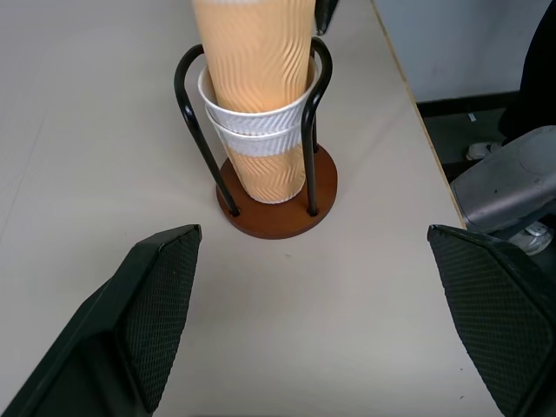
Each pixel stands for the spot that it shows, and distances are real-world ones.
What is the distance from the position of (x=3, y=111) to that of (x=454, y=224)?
1.596ft

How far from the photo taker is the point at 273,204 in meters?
0.28

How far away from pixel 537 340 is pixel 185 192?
28.2cm

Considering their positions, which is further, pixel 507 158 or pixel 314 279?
pixel 507 158

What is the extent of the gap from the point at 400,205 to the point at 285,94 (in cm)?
14.9

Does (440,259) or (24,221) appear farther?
(24,221)

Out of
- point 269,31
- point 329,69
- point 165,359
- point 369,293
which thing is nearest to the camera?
point 165,359

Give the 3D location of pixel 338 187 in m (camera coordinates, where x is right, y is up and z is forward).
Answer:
(0.052, 0.020, 0.295)

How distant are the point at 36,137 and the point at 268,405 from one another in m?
0.36

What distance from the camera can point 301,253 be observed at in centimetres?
27.1

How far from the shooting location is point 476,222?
18.04 inches

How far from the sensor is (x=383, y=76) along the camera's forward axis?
1.149 feet

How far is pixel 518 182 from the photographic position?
39.8cm

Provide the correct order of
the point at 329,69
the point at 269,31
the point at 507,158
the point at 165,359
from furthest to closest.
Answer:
the point at 507,158, the point at 329,69, the point at 269,31, the point at 165,359

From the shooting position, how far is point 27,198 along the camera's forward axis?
323 millimetres

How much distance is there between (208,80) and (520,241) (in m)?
0.98

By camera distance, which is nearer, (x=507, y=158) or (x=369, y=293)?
(x=369, y=293)

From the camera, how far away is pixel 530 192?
38.9cm

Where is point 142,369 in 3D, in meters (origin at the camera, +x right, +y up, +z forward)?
(-0.027, -0.031, 0.066)

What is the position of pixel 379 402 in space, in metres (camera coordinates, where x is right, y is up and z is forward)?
(0.065, -0.124, 0.217)

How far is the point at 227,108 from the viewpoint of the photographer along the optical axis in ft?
0.64

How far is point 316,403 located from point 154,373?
0.18 m

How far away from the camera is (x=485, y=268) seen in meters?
0.08
